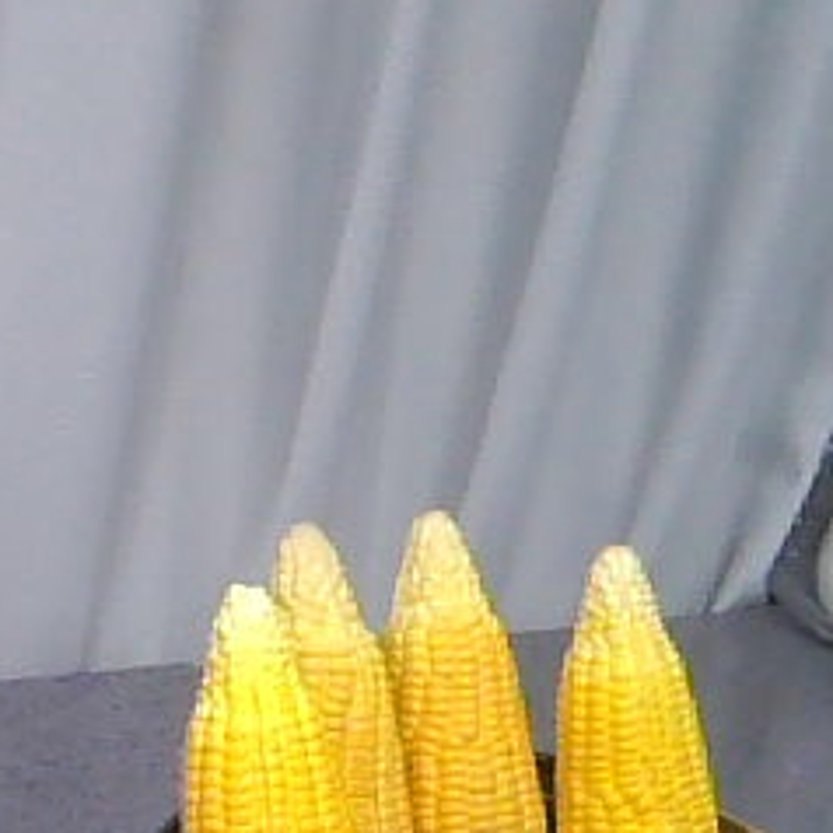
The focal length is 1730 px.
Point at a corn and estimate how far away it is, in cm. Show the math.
Pixel: (463, 715)
Endpoints: (402, 744), (527, 724)
Size in the image = sqrt((527 - 402)^2 + (744 - 724)^2) = 127 px
Physical size: about 3.8 cm
Depth = focal length * physical size / size in the image = 1730 * 3.8 / 127 = 51.8 cm
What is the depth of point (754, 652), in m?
1.018
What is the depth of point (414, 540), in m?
0.515
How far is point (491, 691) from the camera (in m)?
0.500
